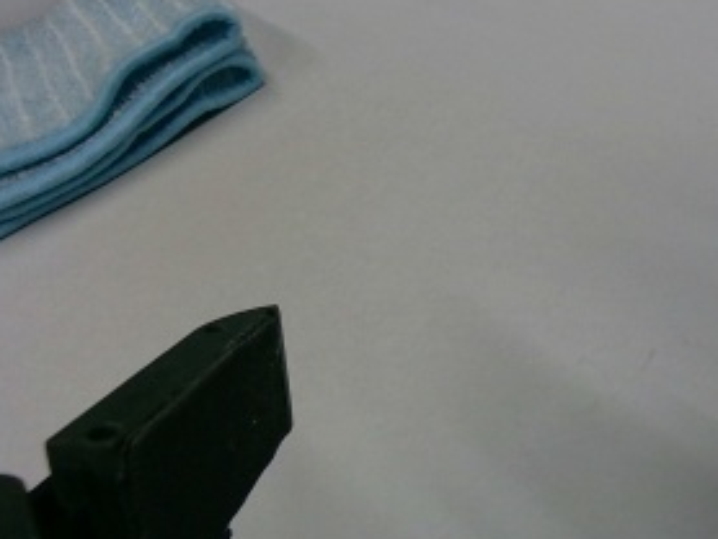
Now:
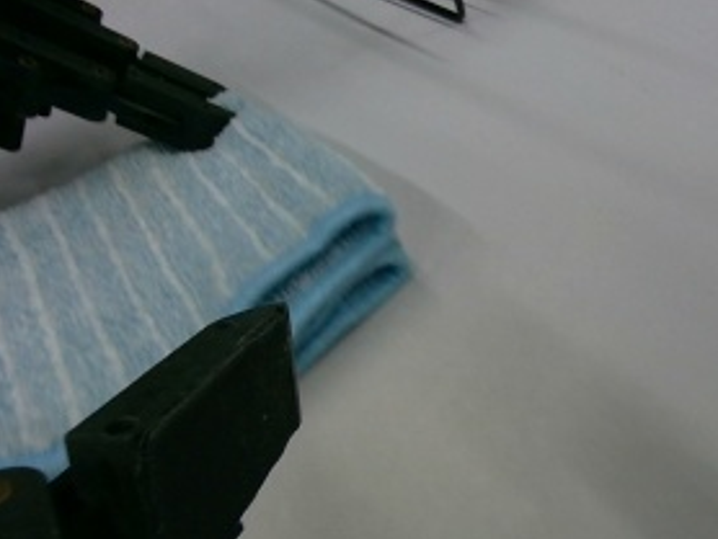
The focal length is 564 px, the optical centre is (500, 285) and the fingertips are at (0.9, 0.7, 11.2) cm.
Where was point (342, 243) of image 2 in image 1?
[197, 43]
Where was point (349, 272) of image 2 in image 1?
[203, 62]
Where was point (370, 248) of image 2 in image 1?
[221, 47]
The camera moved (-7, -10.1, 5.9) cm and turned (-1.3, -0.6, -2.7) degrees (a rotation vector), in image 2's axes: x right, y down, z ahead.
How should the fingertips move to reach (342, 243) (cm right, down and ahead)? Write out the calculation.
Same point in image 1: (197, 43)
Lens distortion: small
Corrected for the turn = (197, 43) rotated by (1.3, 0.6, 2.7) degrees = (214, 15)
Shift in y = 15 - 243 = -228 px
Pixels from centre = 15 - 285 = -270 px
Depth = (focal length · move down - pixels from centre · move ahead) / shift = (564 · (-10.1) - (-270) · 5.9) / (-228) = (-5696.4 - (-1593)) / (-228) = -4103.4 / (-228) = 18.0 cm
Right of the camera = (x - centre x) · depth / focal length = (342 - 500) · 18.0 / 564 = -5.0 cm
Down from the camera = (y - centre y) · depth / focal length = (243 - 285) · 18.0 / 564 = -1.3 cm
Offset = (right, down, depth) - fingertips = (-5.0, -1.3, 18.0) - (0.9, 0.7, 11.2) = (-5.9, -2.0, 6.8) cm
Would closing now pinch that exact spot? no
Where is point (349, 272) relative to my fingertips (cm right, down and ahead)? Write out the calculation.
Same point in image 1: (203, 62)
Lens distortion: small
Corrected for the turn = (203, 62) rotated by (1.3, 0.6, 2.7) degrees = (219, 35)
Shift in y = 35 - 272 = -237 px
Pixels from centre = 35 - 285 = -250 px
Depth = (focal length · move down - pixels from centre · move ahead) / shift = (564 · (-10.1) - (-250) · 5.9) / (-237) = (-5696.4 - (-1475)) / (-237) = -4221.4 / (-237) = 17.8 cm
Right of the camera = (x - centre x) · depth / focal length = (349 - 500) · 17.8 / 564 = -4.8 cm
Down from the camera = (y - centre y) · depth / focal length = (272 - 285) · 17.8 / 564 = -0.4 cm
Offset = (right, down, depth) - fingertips = (-4.8, -0.4, 17.8) - (0.9, 0.7, 11.2) = (-5.7, -1.1, 6.6) cm
Would closing now pinch that exact spot? no
